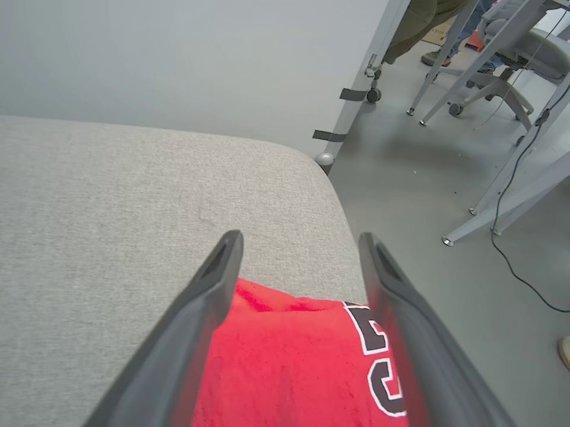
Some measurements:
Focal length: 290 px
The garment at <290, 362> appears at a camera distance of 8.2 inches.
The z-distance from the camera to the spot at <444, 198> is 46.4 inches.
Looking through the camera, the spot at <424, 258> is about 37.9 inches away.
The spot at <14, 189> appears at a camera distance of 9.3 inches.
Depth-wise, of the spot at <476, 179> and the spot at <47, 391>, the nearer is the spot at <47, 391>.
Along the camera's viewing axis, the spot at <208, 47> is 17.6 inches out.
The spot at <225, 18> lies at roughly 16.4 inches from the camera.
